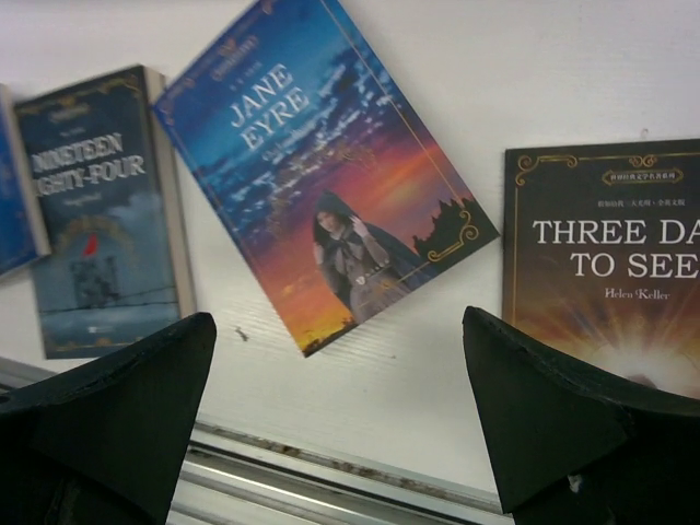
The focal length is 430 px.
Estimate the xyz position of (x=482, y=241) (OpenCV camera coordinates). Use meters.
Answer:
(0.075, -0.014, 0.246)

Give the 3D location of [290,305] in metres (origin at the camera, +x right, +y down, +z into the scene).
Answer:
(-0.041, 0.026, 0.285)

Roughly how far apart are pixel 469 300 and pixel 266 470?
20.1 centimetres

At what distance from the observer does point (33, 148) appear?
33.6cm

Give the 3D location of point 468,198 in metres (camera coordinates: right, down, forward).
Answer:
(0.067, -0.039, 0.247)

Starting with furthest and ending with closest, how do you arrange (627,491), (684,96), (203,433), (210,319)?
(203,433), (684,96), (210,319), (627,491)

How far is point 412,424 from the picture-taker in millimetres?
294

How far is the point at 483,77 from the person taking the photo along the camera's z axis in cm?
26.8

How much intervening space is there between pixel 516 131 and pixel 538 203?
0.155 ft

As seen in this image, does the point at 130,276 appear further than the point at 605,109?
Yes

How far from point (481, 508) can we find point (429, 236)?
0.19 meters

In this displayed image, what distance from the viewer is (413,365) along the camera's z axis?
0.29 meters

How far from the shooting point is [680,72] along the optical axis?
0.24m

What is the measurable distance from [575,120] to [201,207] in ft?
0.85

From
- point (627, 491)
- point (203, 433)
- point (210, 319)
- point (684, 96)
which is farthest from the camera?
point (203, 433)

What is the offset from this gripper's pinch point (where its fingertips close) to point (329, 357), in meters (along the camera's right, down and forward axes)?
(-0.011, 0.045, 0.157)

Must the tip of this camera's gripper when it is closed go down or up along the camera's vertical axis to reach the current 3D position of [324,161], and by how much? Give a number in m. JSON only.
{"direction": "up", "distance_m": 0.085}

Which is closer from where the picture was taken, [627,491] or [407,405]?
[627,491]

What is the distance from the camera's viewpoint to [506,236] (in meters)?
0.26

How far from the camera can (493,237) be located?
24.5 cm

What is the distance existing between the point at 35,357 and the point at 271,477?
0.773 ft

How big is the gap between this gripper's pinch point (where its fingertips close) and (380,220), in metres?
0.12

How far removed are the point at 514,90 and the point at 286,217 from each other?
163 millimetres

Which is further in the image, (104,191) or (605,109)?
(104,191)

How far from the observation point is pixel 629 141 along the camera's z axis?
0.25 meters

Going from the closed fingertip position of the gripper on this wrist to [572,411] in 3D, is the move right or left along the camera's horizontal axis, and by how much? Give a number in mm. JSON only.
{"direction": "right", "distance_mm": 44}

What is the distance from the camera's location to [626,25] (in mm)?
246
